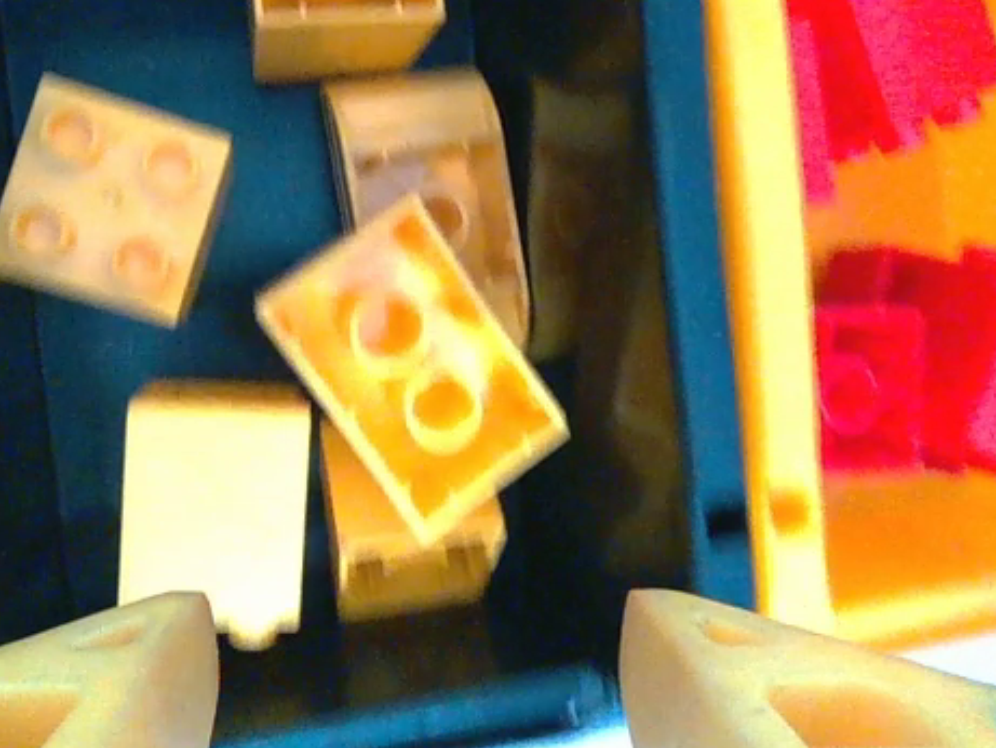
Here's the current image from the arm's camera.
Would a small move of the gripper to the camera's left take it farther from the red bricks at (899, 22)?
yes
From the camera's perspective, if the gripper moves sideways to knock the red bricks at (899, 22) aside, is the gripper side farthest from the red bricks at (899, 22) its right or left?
left
